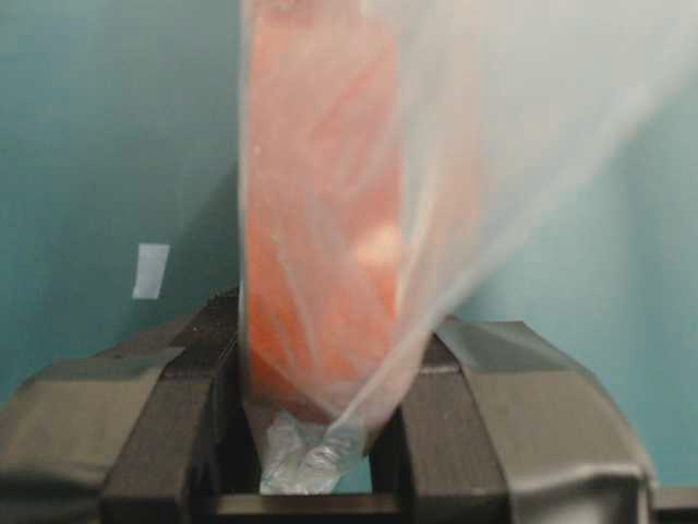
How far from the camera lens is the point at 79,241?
15.2 centimetres

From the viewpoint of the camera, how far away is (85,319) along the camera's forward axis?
151 mm

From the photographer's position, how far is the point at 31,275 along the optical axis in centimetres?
15.1

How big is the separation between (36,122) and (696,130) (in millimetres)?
156

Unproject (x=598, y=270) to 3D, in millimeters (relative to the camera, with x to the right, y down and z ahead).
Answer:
(63, 3, 167)

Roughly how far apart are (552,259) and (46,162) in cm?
11.9

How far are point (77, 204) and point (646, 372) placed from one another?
5.39 inches

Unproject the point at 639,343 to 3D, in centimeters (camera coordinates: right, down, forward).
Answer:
(7.2, 2.0, 16.5)

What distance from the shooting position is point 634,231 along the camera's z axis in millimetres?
167

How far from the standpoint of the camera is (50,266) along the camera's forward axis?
151mm

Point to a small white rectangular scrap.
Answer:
(151,272)

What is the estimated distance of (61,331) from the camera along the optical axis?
151mm

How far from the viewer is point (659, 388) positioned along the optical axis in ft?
0.538

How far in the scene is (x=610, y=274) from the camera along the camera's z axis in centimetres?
16.7

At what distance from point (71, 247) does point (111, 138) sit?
0.026m
